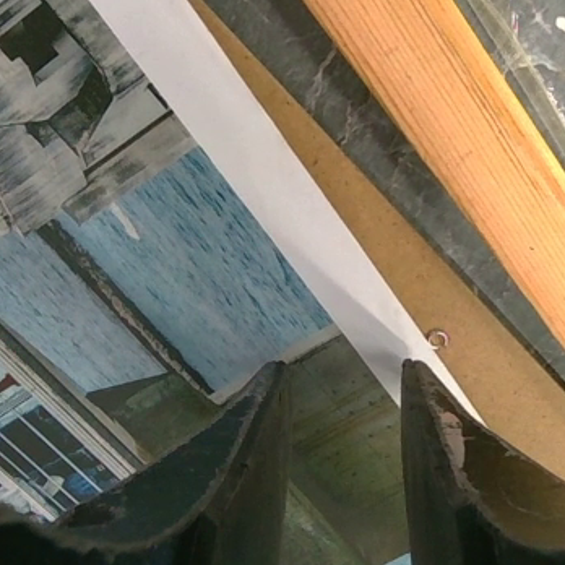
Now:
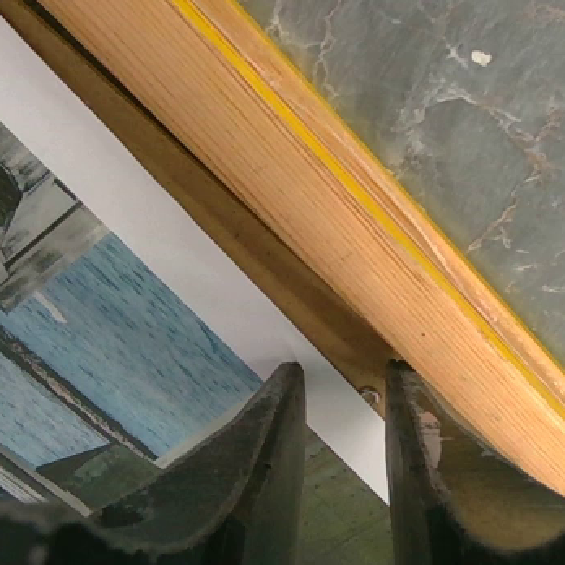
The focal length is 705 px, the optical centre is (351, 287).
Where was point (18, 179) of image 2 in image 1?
[111, 80]
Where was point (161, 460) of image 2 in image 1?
[208, 397]
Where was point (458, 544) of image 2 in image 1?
on the gripper
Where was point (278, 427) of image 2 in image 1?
on the gripper
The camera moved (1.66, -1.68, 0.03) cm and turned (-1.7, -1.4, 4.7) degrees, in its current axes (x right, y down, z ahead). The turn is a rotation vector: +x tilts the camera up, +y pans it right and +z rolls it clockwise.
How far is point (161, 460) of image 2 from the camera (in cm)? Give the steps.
Match in image 1: (208, 397)
Lens distortion: small
With the camera's turn undone = (208, 397) rotated by (1.7, 1.4, -4.7) degrees = (235, 386)
Shift in x = 235 - 161 = 74 px
Pixels from centre = 235 - 351 = -116 px
Depth = (focal length * move right - pixels from centre * move ahead) / shift = (705 * 1.66 - (-116) * 0.03) / 74 = (1170.3 - (-3.48)) / 74 = 1173.78 / 74 = 15.9 cm
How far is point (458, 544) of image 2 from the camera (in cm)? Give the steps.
Match in image 1: it moves with the camera, so can't triangulate
Depth by eye ~ 5.7 cm
